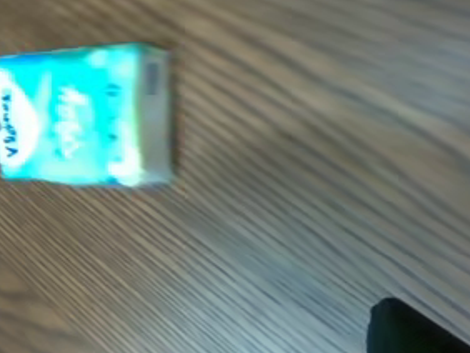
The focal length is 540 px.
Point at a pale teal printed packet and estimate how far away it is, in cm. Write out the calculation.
Position in the image: (79, 97)
Endpoints: (79, 49), (84, 183)
Size in the image = √((84 − 79)² + (183 − 49)²) = 134 px
True size ≈ 5.1 cm
Distance from the camera = focal length × true size / size in the image = 540 × 5.1 / 134 = 20.6 cm
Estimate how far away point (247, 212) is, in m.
0.20
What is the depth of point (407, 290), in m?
0.18
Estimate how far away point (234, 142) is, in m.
0.20
